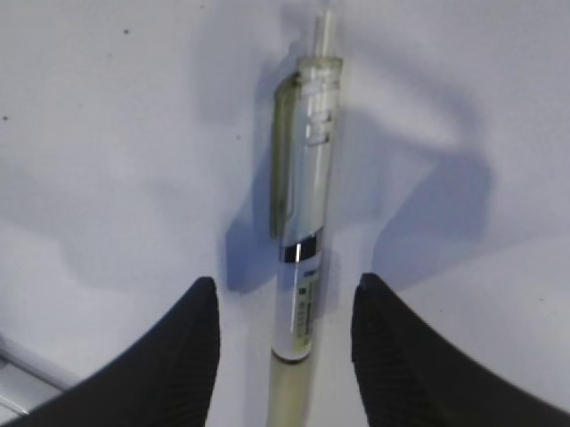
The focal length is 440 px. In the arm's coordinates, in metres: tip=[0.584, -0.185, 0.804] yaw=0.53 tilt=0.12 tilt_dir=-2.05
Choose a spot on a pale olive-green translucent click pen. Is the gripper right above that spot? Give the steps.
Pale olive-green translucent click pen: at (303, 223)
Going straight down, the gripper lands at: (282, 288)
Gap right in the image ≈ 0.004 m
Gap up in the image ≈ 0.019 m
Image right, in the arm's axes = (cos(yaw), sin(yaw)) = (cos(0.53), sin(0.53)) = (0.863, 0.506)
Image up, in the arm's axes = (-sin(yaw), cos(yaw)) = (-0.506, 0.863)
Move = gap right × image right + gap up × image up = 0.004 × (0.863, 0.506) + 0.019 × (-0.506, 0.863) = (-0.006, 0.018) m
Goal = tip + move = (0.584, -0.185) + (-0.006, 0.018) = (0.578, -0.167) m
Distance to move = √((-0.006)² + 0.018²) = 0.019 m
Lined up (within 0.02 m)? 0.019 < 0.02, so yes
